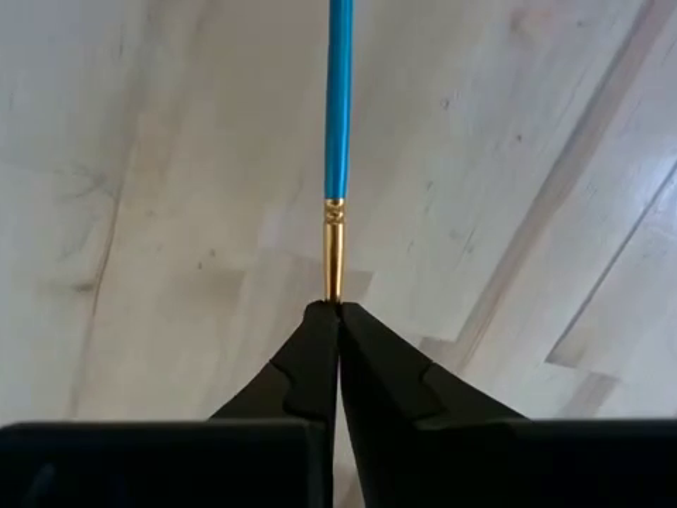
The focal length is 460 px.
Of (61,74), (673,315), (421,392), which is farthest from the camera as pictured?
(673,315)

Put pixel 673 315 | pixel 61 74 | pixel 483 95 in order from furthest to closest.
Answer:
pixel 673 315 > pixel 483 95 > pixel 61 74

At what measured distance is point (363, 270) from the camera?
0.538 ft

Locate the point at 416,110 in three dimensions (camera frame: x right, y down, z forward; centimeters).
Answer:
(2.4, -4.4, 14.3)

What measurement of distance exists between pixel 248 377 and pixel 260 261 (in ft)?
0.165

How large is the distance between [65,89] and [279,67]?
0.060 metres

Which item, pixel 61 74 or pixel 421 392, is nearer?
pixel 421 392

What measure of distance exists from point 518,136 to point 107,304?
0.484ft

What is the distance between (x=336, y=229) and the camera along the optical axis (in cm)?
11.4

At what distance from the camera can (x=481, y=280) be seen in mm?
175

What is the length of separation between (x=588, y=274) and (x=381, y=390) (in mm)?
145

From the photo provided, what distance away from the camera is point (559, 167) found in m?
0.161

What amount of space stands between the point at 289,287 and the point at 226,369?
4.2cm

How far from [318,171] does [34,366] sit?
0.403 ft

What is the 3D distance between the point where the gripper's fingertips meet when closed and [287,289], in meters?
0.056

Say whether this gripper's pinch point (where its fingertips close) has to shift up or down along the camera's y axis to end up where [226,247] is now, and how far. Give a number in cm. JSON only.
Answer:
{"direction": "up", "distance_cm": 2.0}

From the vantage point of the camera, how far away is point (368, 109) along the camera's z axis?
140 mm

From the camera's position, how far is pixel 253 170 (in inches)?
5.55

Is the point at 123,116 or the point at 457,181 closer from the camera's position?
the point at 123,116

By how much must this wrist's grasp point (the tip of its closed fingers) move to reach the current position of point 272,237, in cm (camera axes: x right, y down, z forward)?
(-2.4, -2.4, 4.2)

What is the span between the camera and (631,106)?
0.511 feet

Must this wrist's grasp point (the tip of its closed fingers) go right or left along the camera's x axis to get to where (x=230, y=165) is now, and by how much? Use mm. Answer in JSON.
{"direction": "left", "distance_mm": 35}

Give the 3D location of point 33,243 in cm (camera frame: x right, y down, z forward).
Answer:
(-9.7, -0.3, 13.8)

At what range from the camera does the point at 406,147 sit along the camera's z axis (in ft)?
0.483

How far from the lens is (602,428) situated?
0.037 meters

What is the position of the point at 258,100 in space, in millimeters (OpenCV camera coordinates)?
(-23, -45, 133)

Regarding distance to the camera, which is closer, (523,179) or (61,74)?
(61,74)
